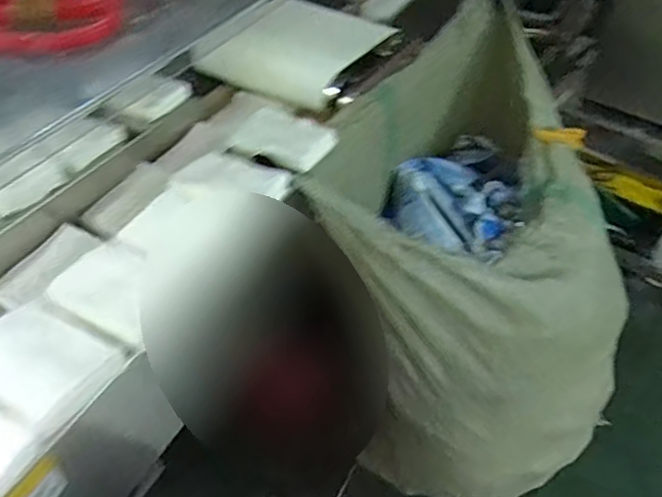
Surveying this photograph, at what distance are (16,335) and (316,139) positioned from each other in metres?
0.348

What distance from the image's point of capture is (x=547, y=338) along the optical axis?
0.851 metres

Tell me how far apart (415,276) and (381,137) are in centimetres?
24.8

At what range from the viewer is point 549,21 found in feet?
6.802

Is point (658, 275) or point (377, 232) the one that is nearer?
point (377, 232)

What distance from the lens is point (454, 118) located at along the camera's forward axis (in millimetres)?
1162

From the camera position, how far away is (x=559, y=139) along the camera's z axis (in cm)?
102.7

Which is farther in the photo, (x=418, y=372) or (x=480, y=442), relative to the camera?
(x=480, y=442)

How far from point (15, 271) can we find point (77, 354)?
0.605ft

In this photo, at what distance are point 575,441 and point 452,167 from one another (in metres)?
0.576

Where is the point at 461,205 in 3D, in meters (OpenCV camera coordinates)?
(0.216, -0.070, 0.995)

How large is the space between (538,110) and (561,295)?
14.19 inches

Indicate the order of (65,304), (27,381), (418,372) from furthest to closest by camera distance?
(418,372)
(65,304)
(27,381)

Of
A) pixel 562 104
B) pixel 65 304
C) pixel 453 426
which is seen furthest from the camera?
pixel 562 104

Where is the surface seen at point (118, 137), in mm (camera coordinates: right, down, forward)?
(-233, -123, 705)

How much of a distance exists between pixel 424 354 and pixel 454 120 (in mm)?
517

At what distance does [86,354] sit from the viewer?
48.5 cm

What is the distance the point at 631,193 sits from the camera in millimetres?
1815

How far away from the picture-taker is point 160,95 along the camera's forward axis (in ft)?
2.442

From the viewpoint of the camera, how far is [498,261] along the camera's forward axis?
0.813 metres

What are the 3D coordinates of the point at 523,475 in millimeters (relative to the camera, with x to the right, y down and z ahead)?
(360, 424, 1121)

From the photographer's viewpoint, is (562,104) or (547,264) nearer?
(547,264)

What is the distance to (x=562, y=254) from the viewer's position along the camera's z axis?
2.974 feet
